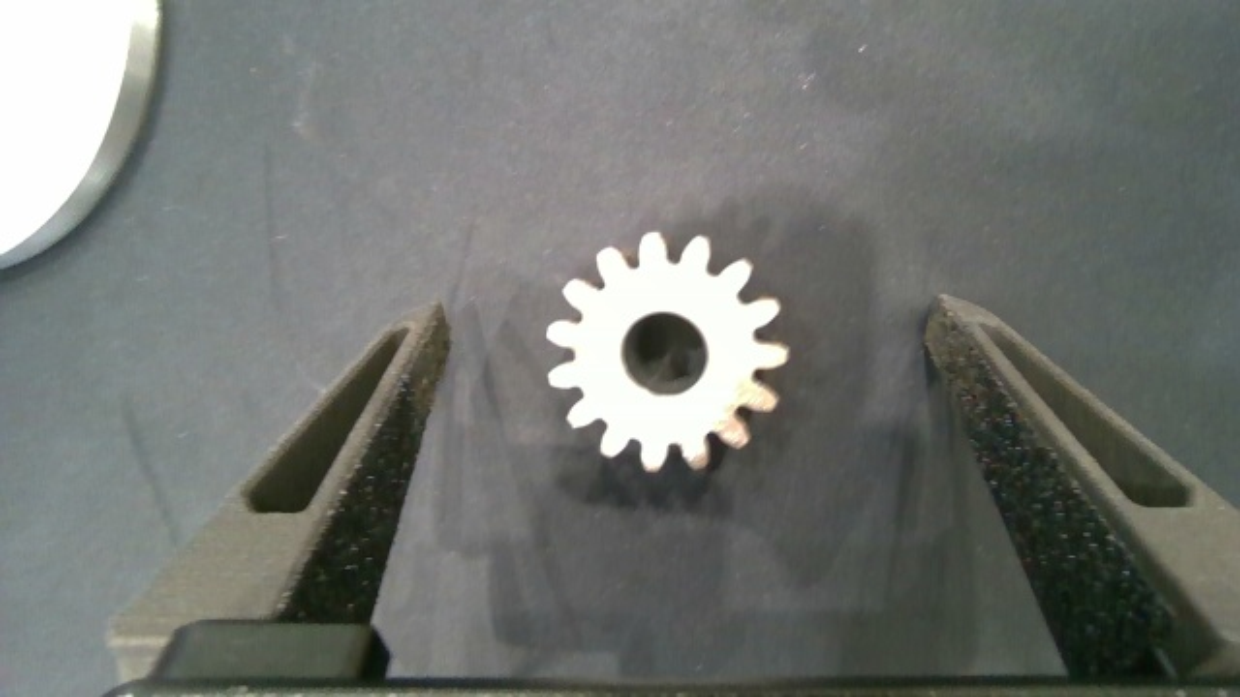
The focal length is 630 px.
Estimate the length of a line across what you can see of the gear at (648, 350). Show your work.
True size ≈ 3.6 cm
Edges: (575, 354), (784, 345)
Size in pixels = √((784 − 575)² + (354 − 345)²) = 209 px
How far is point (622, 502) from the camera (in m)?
0.140
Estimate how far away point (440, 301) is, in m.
0.141
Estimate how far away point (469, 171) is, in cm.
13.6
